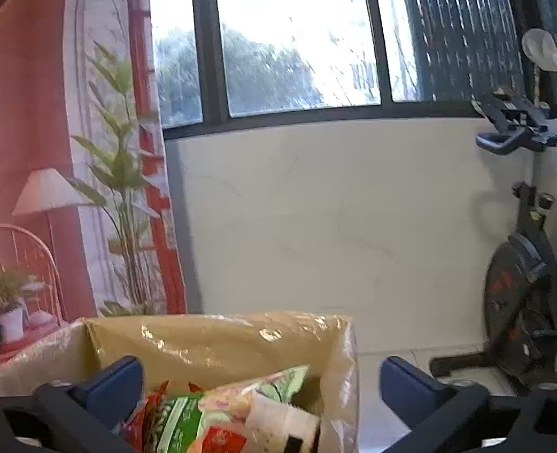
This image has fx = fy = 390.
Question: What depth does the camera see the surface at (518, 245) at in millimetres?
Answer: 1172 mm.

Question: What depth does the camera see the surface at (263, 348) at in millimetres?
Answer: 348 mm.

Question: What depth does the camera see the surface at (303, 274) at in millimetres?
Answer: 1655 mm.

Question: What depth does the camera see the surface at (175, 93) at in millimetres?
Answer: 1761 mm.

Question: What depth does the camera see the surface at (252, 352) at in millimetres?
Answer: 351 mm.

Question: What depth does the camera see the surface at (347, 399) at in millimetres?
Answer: 221 mm.

